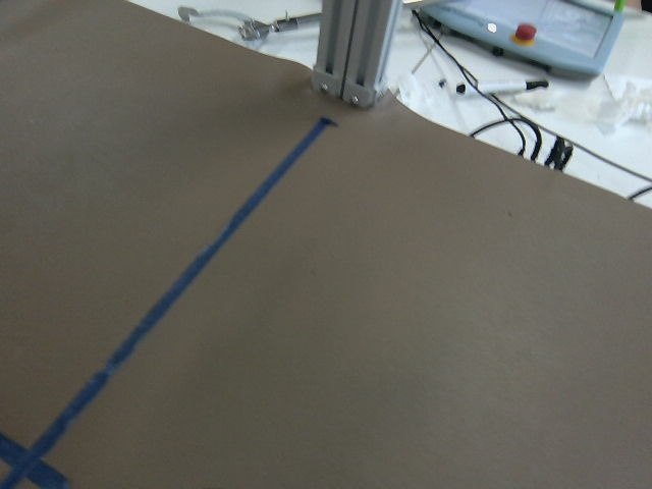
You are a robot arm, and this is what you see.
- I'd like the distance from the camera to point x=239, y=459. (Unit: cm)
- 26.2 cm
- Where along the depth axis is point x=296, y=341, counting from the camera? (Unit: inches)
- 12.2 in
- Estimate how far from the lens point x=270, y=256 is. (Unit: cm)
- 34.7 cm
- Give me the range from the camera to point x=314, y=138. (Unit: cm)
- 42.8 cm
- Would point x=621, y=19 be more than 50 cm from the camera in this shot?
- yes
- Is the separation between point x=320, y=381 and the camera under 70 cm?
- yes
